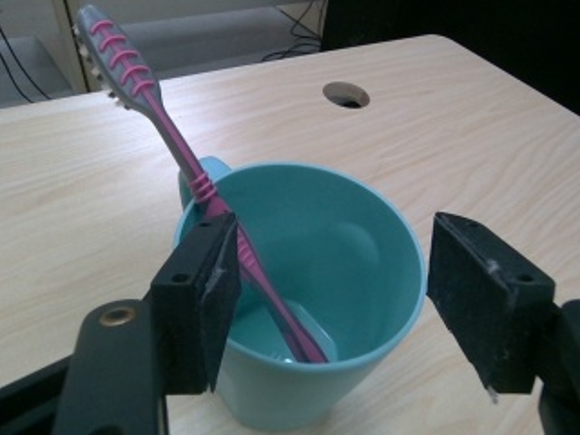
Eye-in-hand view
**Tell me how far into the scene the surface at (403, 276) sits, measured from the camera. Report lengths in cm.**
15 cm.

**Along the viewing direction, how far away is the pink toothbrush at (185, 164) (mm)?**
129 mm.

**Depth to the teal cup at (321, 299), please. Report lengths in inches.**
8 in.

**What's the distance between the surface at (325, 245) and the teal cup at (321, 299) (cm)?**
4 cm.

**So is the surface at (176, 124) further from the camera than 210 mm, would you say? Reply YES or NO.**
YES.

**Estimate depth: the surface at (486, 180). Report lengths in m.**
0.34 m.

